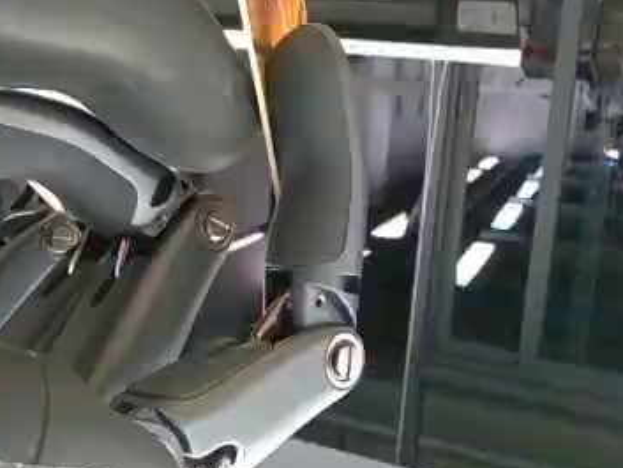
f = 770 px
The spot at <438, 239> sits 3.5 metres from the camera.
The spot at <486, 354> is at a depth of 3.5 metres.
By my estimate, the spot at <528, 304> is 3.4 metres from the camera.
The spot at <521, 188> has a depth from the camera of 3.4 metres.
From where the picture was taken, the spot at <486, 341> is about 3.5 metres away.
Taking depth into account, the spot at <521, 188> and the spot at <486, 341> are 0.7 metres apart.
The spot at <532, 417> is at a depth of 3.4 metres.
The spot at <528, 304> lies at a distance from the spot at <438, 239> of about 0.5 metres.
